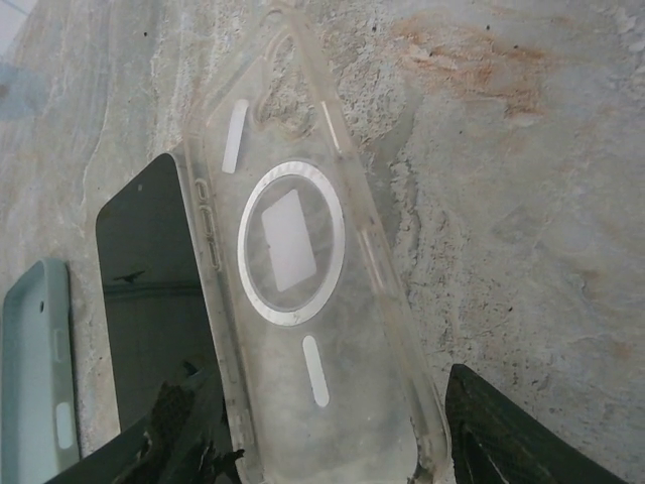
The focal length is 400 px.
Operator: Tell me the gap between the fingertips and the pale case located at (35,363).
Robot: 23.6 cm.
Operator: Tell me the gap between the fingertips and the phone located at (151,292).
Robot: 10.6 cm.
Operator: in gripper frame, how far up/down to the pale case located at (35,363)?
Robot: Down 9.9 cm.
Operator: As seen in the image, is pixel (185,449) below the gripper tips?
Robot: Yes.
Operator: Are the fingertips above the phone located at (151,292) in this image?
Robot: No.
